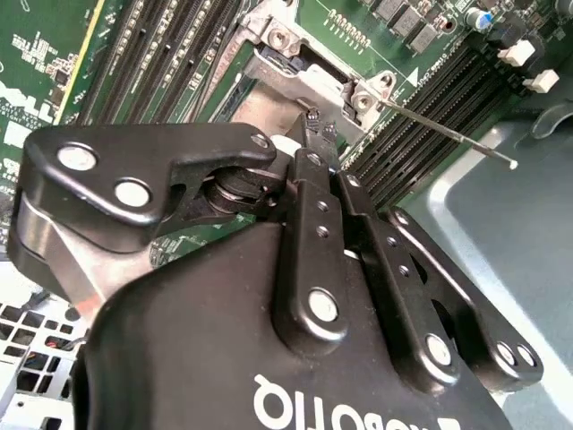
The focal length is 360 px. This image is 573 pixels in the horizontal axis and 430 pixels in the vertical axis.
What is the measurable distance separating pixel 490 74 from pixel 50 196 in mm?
175

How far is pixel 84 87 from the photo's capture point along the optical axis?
13.5cm

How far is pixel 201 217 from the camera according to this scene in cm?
11.1

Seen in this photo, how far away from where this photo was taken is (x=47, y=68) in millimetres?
143

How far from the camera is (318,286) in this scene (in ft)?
0.238

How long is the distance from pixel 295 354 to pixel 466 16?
15.1 centimetres

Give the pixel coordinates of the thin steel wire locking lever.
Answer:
[448,133]

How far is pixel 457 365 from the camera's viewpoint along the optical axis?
75 mm

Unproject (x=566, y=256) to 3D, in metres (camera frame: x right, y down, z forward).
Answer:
(0.107, 0.016, 0.133)

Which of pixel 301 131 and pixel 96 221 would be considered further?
pixel 301 131

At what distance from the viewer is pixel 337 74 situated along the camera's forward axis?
0.151 metres

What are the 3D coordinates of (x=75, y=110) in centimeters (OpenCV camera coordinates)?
(-8.4, -4.1, 14.1)

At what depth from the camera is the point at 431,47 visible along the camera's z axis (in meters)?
0.151

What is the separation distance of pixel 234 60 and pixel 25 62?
0.274 feet

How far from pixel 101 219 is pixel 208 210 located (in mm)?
46

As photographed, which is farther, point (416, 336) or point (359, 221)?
point (359, 221)

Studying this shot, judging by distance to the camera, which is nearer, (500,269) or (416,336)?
(416,336)

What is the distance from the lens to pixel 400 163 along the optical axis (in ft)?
0.607
